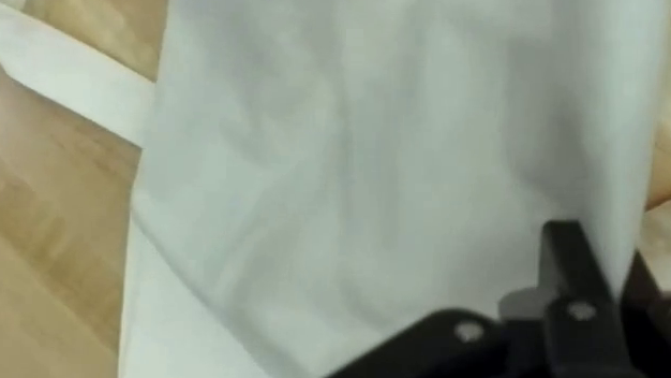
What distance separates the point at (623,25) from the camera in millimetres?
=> 150 mm
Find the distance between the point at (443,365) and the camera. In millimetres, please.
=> 109 mm
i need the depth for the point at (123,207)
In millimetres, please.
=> 324 mm
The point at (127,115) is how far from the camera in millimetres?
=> 314 mm
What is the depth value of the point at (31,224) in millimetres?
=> 337 mm
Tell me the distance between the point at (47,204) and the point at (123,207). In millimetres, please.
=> 33 mm
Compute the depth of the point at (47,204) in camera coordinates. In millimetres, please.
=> 334 mm
